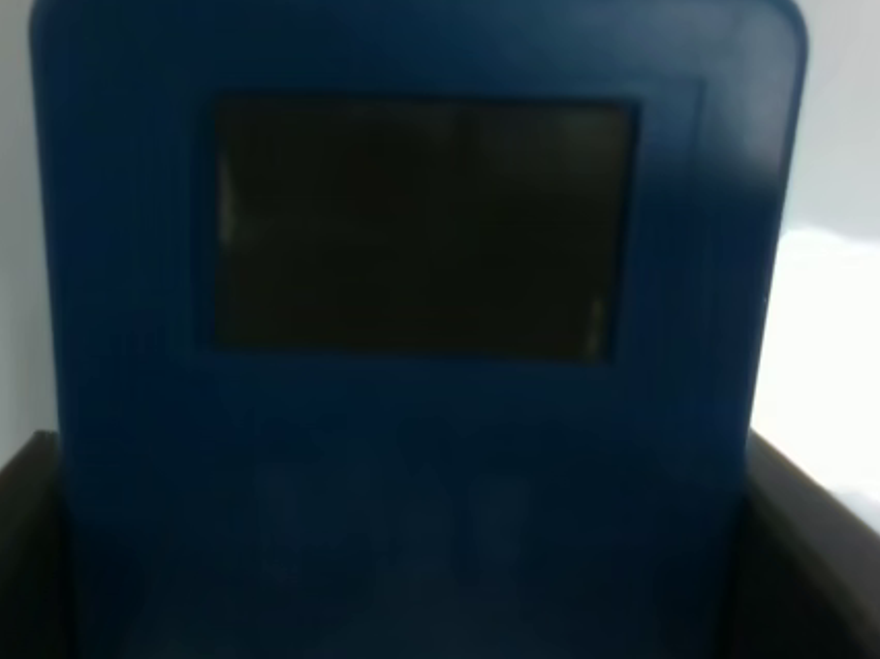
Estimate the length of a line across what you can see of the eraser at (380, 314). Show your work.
Real span ≈ 5.8 cm
Edges: (52, 314), (765, 314)
Span in pixels = 765 - 52 = 713 px
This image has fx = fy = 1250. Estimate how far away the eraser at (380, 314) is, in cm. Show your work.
Distance = focal length × real span / span in pixels = 1250 × 5.8 / 713 = 10.2 cm
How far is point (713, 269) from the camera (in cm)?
10.2
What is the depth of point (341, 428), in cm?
10.6
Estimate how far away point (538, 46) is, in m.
0.097
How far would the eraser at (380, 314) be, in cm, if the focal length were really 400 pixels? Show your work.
Distance = focal length × real span / span in pixels = 400 × 5.8 / 713 = 3.3 cm
